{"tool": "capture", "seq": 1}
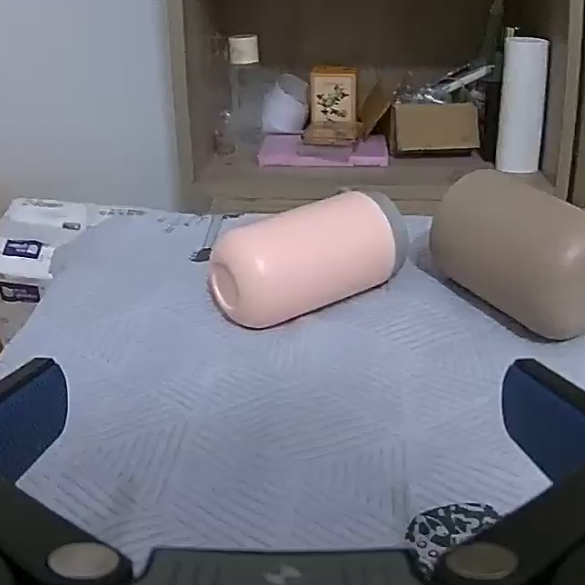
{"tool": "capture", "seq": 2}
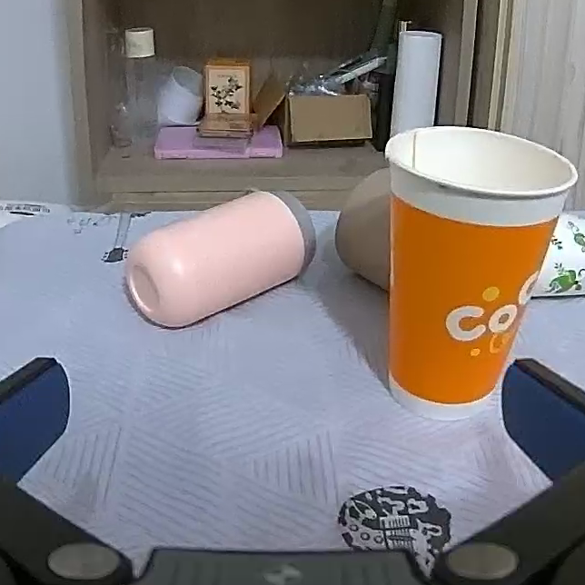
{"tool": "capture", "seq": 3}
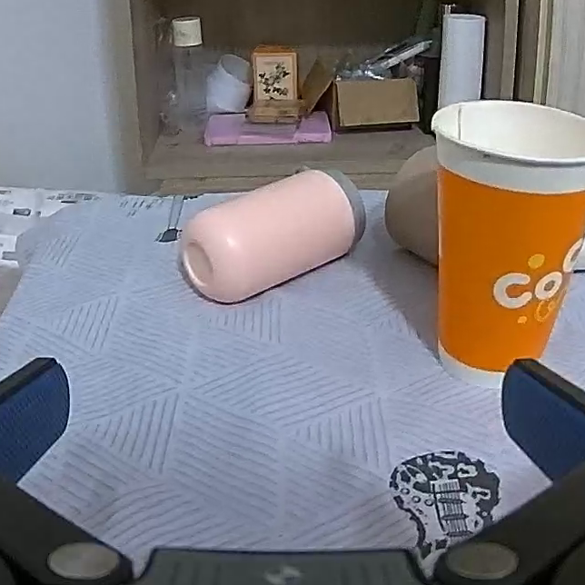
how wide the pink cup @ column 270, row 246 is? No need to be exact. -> Maybe 0.06 m.
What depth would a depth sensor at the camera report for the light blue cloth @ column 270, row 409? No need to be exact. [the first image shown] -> About 0.32 m.
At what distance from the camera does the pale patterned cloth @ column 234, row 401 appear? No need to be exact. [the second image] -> The pale patterned cloth @ column 234, row 401 sits about 0.34 m away.
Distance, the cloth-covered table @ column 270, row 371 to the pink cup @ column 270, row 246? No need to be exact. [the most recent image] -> That's roughly 0.09 m.
